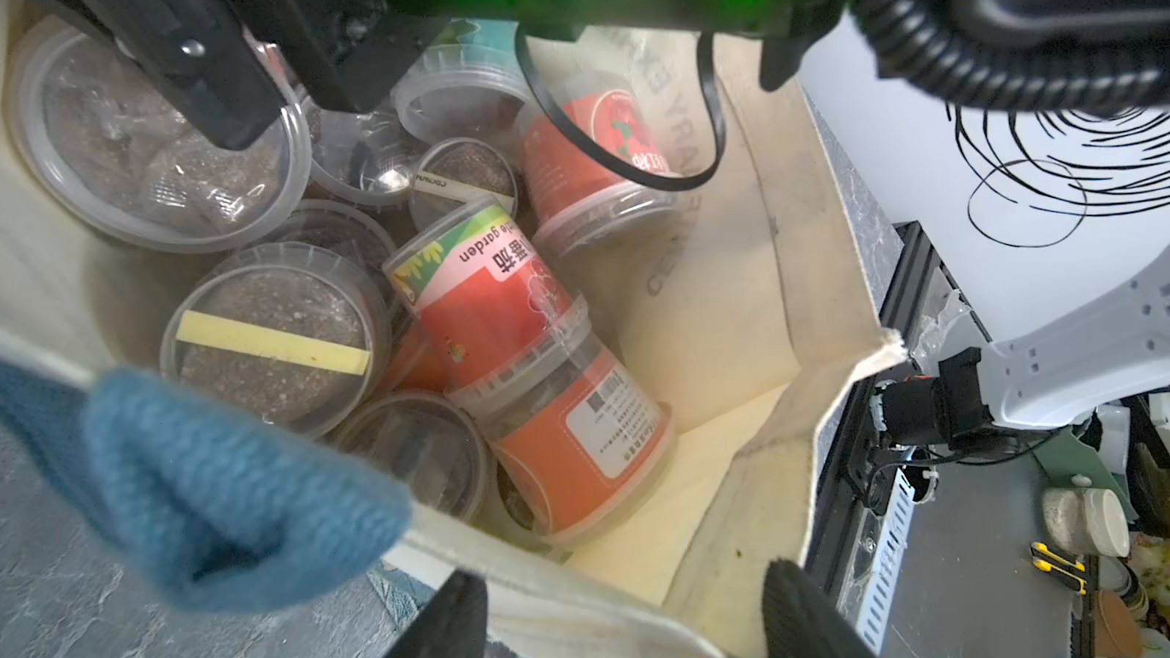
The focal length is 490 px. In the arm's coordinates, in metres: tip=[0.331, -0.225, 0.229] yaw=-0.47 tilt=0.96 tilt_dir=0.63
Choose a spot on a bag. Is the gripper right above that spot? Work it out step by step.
Bag: at (734, 310)
Going straight down, the gripper lands at: (401, 531)
Error right in the image ≈ 0.102 m
Error up in the image ≈ 0.092 m
Image right, in the arm's axes = (cos(yaw), sin(yaw)) = (cos(-0.47), sin(-0.47)) = (0.892, -0.453)
Image up, in the arm's axes = (-sin(yaw), cos(yaw)) = (0.453, 0.892)
Move = error right · image right + error up · image up = 0.102 · (0.892, -0.453) + 0.092 · (0.453, 0.892) = (0.133, 0.036) m
Goal = tip + move = (0.331, -0.225) + (0.133, 0.036) = (0.464, -0.189) m
Length of the move = √(0.133² + 0.036²) = 0.138 m
Lined up (within 0.02 m)? 0.138 ≥ 0.02, so no
